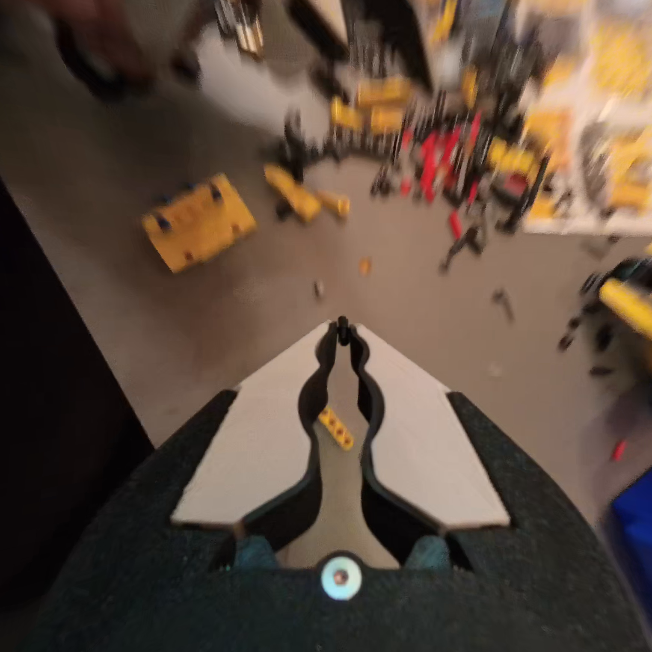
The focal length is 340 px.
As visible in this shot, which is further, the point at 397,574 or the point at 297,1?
the point at 297,1

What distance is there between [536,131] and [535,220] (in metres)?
0.06

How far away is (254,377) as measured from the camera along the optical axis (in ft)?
0.34

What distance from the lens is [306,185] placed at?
0.23m

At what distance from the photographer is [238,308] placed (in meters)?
0.22

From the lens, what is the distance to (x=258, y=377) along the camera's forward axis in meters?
0.10

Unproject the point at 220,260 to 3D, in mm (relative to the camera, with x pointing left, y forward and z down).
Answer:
(63, 219, -38)

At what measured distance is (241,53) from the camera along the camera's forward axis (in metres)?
0.23

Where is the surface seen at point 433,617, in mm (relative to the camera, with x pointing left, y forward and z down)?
(-15, 43, 40)

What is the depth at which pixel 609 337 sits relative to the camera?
9.88 inches

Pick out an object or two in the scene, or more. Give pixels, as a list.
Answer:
- small black pin (342, 329)

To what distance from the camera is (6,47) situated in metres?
0.21

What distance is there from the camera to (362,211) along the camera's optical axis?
9.23 inches

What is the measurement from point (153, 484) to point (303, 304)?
162mm

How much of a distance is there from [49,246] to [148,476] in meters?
0.19

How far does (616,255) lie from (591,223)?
0.107 ft
